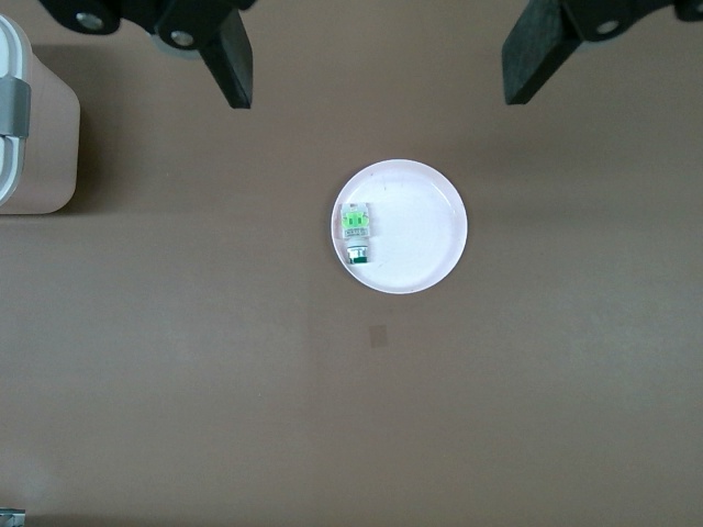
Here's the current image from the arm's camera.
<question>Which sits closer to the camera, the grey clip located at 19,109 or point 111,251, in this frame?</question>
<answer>the grey clip located at 19,109</answer>
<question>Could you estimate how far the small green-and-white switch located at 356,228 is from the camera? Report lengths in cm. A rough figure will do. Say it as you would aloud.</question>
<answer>fifty-seven centimetres</answer>
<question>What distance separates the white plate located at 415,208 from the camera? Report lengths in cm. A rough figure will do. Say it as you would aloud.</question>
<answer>fifty-nine centimetres</answer>
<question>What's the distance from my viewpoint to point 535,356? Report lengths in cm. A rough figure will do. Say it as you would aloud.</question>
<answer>fifty-eight centimetres</answer>
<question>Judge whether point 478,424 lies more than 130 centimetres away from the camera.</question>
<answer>no</answer>
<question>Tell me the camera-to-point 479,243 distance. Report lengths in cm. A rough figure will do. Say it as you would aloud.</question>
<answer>fifty-nine centimetres</answer>
